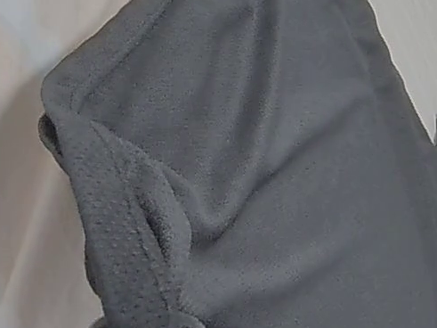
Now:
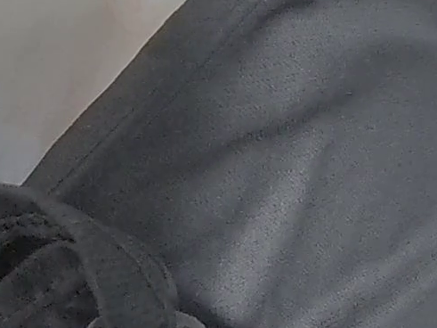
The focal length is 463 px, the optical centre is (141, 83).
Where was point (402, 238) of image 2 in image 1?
[302, 131]
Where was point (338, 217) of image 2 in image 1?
[258, 108]
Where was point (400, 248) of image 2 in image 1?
[303, 138]
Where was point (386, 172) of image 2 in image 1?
[281, 81]
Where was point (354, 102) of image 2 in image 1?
[250, 29]
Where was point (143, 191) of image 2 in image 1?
[137, 74]
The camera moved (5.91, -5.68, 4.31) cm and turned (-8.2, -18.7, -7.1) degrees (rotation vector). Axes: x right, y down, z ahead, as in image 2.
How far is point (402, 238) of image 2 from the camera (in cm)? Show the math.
Match in image 1: (302, 131)
Lens distortion: too large to triangulate
Estimated depth ~ 17.7 cm
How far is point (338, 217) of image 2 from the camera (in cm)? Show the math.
Match in image 1: (258, 108)
Lens distortion: too large to triangulate
Estimated depth ~ 16.2 cm
